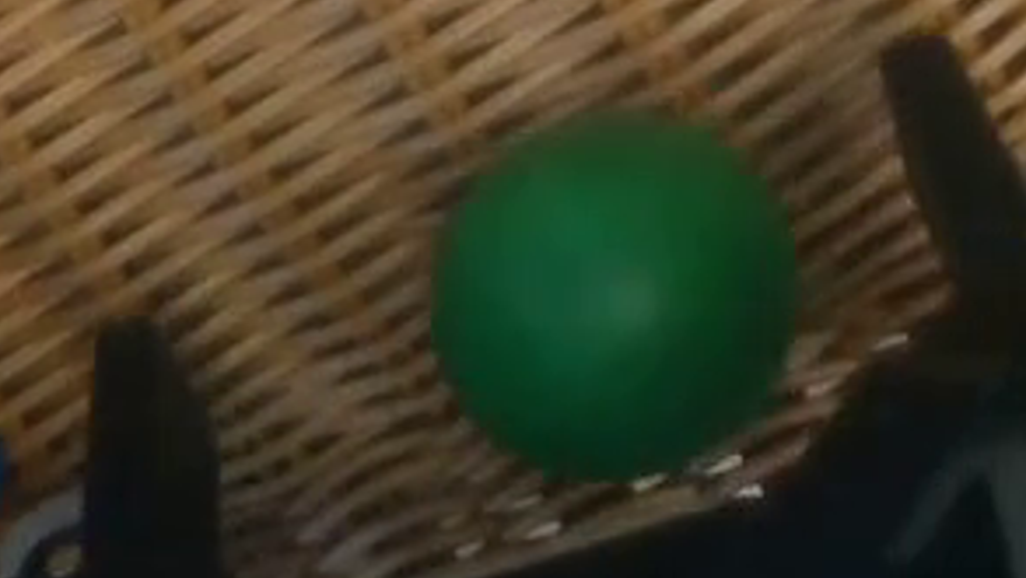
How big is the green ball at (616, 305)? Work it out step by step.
Actual size ≈ 4.4 cm
Endpoints: (616, 113), (616, 478)
Size in the image = 478 - 113 = 365 px
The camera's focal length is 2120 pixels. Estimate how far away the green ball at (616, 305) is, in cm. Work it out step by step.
Depth = focal length · actual size / size in the image = 2120 · 4.4 / 365 = 25.6 cm
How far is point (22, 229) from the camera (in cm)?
28.2
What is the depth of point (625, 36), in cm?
26.4
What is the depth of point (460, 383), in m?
0.270
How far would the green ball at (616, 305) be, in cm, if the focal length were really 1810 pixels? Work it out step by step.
Depth = focal length · actual size / size in the image = 1810 · 4.4 / 365 = 21.8 cm
